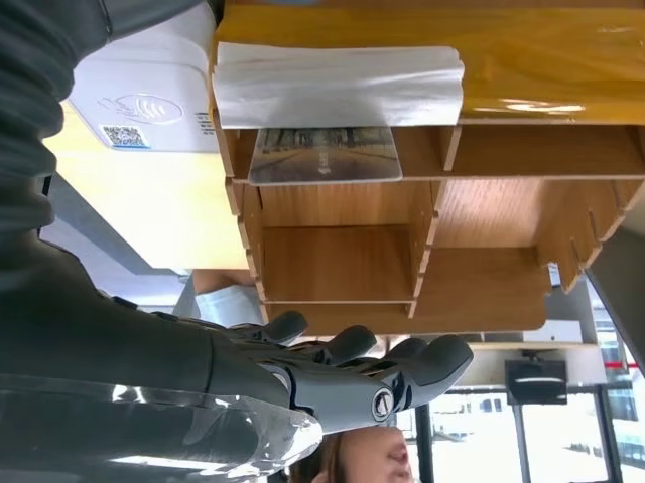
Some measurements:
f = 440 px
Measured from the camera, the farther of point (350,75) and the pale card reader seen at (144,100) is the pale card reader seen at (144,100).
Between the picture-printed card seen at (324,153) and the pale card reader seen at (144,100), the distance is 11.5 cm.
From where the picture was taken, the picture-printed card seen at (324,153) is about 16.2 cm away.
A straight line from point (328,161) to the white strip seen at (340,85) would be 3.0 cm long.
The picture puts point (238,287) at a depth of 80.6 cm.
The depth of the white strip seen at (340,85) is 16.3 cm.
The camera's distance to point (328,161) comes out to 15.8 cm.
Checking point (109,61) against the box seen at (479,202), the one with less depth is point (109,61).
